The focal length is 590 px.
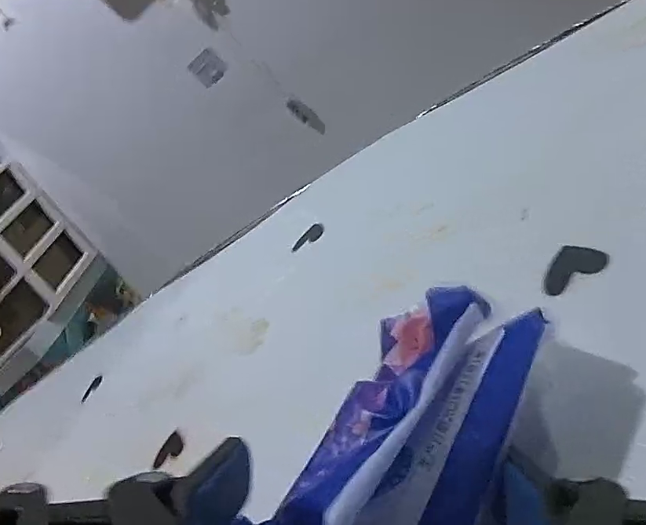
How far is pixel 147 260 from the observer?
120.6cm

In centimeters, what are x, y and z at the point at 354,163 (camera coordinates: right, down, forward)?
(2.4, -7.7, 45.2)

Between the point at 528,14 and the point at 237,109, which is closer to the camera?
the point at 528,14

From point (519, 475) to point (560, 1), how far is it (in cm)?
90.9

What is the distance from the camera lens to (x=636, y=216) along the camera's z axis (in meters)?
0.201

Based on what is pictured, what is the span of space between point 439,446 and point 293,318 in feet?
0.682

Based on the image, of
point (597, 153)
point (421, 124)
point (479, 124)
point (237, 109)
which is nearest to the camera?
point (597, 153)

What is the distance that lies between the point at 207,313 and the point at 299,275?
0.098 metres

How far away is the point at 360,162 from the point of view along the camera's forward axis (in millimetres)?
445

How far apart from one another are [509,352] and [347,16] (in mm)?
856

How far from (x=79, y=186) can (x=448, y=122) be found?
3.076 feet

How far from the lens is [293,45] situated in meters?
0.923

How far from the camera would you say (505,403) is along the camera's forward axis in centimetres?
13.0

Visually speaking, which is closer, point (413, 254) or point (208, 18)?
point (413, 254)

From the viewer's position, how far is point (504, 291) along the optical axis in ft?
0.735

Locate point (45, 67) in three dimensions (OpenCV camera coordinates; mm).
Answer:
(-528, -377, 985)

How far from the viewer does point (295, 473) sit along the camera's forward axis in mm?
226

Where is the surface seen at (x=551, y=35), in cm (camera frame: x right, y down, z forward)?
(36.0, -37.5, 84.9)

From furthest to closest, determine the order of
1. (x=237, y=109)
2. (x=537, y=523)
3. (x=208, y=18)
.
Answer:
1. (x=237, y=109)
2. (x=208, y=18)
3. (x=537, y=523)

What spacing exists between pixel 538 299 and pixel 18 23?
1090mm

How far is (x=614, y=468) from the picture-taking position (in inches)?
5.30

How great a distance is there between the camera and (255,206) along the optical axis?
110.4 cm

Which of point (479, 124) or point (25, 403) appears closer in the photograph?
point (479, 124)
